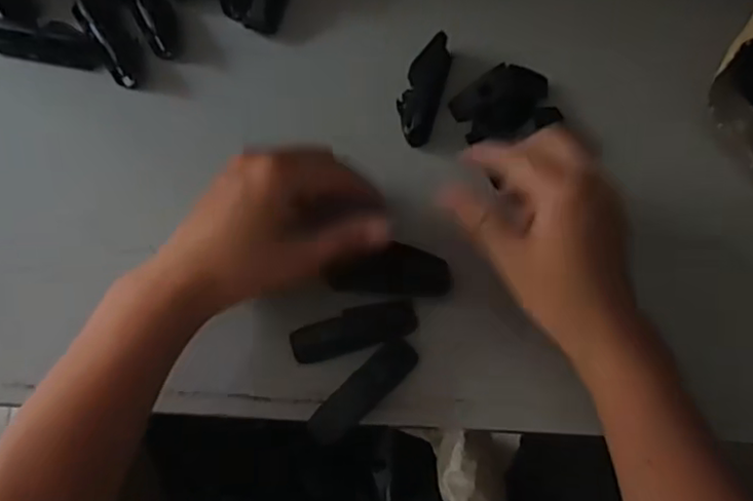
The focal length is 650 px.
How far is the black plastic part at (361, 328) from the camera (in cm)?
37.8
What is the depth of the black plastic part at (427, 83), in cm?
40.5
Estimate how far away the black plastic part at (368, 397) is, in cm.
37.2
